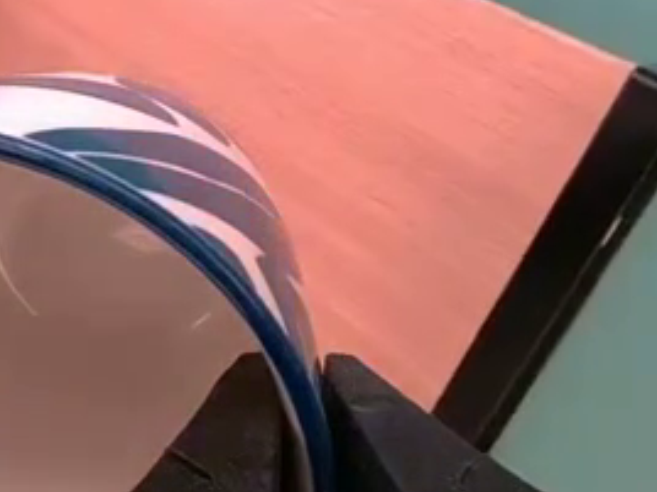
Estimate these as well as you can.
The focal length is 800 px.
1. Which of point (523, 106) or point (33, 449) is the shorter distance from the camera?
Point (33, 449)
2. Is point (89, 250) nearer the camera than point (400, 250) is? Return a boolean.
True
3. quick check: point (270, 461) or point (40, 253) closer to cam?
Point (270, 461)
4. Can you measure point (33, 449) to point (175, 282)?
3.9 centimeters
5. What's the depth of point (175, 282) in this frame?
14.8 centimeters
